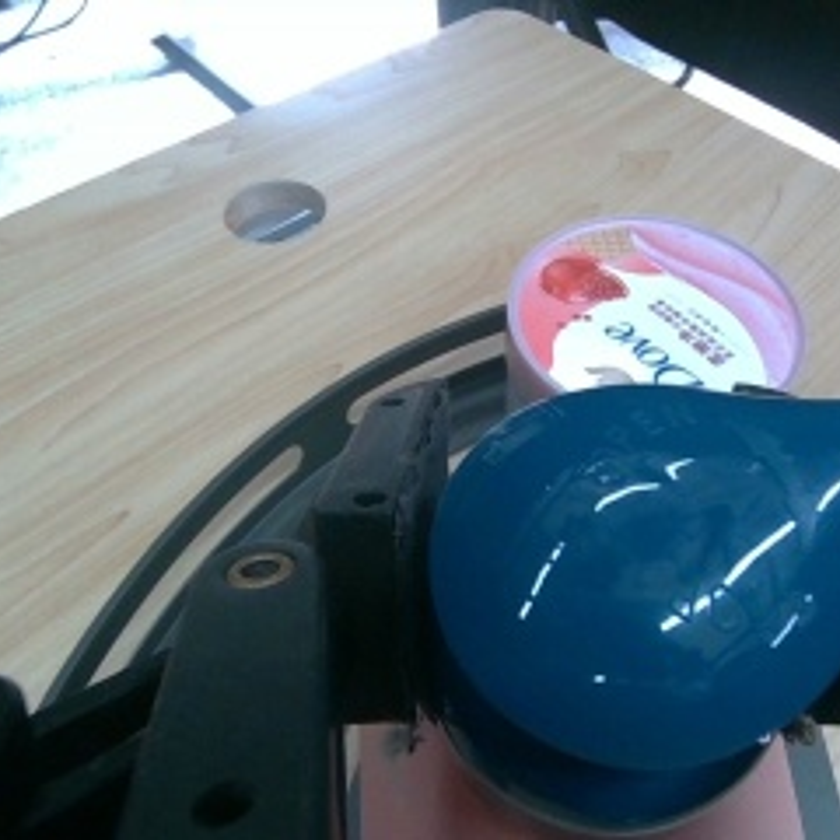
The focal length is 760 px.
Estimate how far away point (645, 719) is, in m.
0.069
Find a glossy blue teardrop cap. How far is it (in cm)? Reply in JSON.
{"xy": [684, 579], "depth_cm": 7.1}
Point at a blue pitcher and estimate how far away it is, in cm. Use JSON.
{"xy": [600, 806], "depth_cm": 7.8}
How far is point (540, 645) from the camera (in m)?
0.071
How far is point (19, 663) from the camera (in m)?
0.238
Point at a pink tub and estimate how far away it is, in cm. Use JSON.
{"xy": [652, 316], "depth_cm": 24.2}
